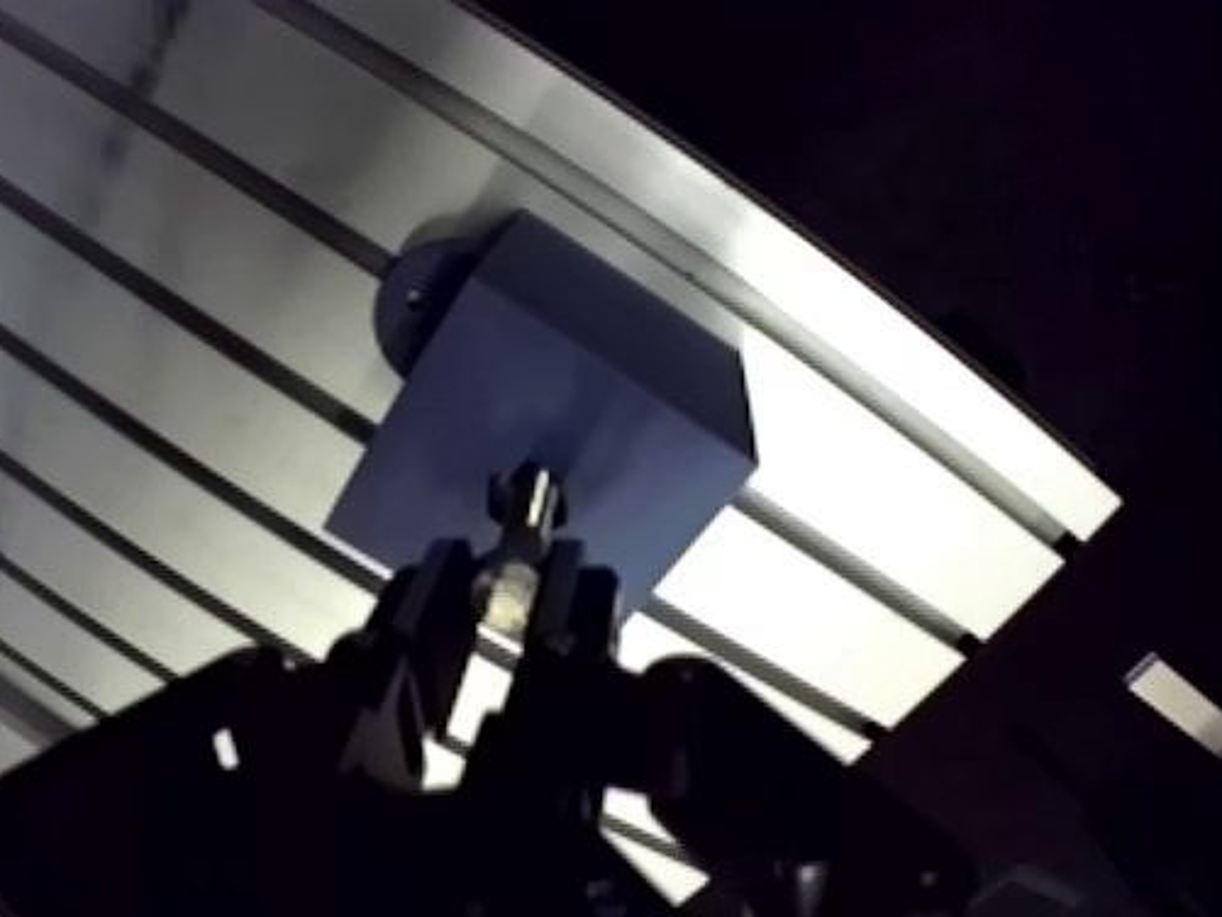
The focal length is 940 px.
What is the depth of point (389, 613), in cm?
15.6
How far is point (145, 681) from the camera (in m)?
0.33
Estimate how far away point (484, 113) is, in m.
0.24
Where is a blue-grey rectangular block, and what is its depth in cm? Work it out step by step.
Pixel: (569, 376)
Endpoints: (418, 364), (688, 544)
Apparent size = sqrt((688 - 418)**2 + (544 - 364)**2) = 324 px
Physical size ~ 7.2 cm
Depth = focal length * physical size / apparent size = 940 * 7.2 / 324 = 20.9 cm
